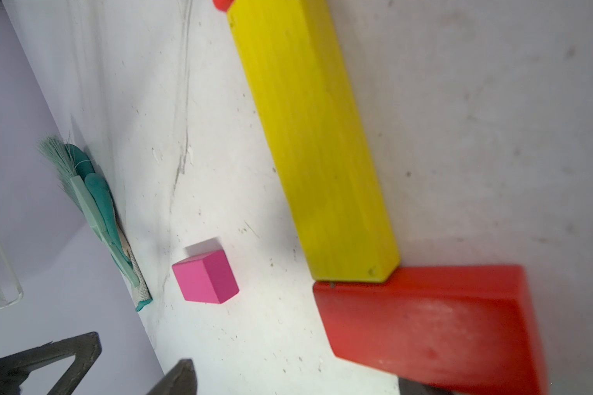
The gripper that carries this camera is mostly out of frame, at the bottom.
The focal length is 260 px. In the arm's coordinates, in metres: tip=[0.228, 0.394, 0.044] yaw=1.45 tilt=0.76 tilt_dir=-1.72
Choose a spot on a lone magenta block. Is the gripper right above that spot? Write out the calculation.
Lone magenta block: pixel (206, 277)
Spot straight below the gripper: (342, 326)
Offset right in the image ≈ -0.085 m
Offset up in the image ≈ -0.008 m, ignoring height (the point only appears above the landing spot because of the viewpoint)
Image right, in the arm's axes = (cos(yaw), sin(yaw)) = (cos(1.45), sin(1.45)) = (0.121, 0.993)
Image up, in the arm's axes = (-sin(yaw), cos(yaw)) = (-0.993, 0.121)
Move = offset right * image right + offset up * image up = -0.085 * (0.121, 0.993) + (-0.008) * (-0.993, 0.121) = (-0.002, -0.085) m
Goal = tip + move = (0.228, 0.394) + (-0.002, -0.085) = (0.226, 0.309) m
Distance to move = sqrt((-0.002)^2 + (-0.085)^2) = 0.085 m
Lined up (within 0.02 m)? 0.085 >= 0.02, so no
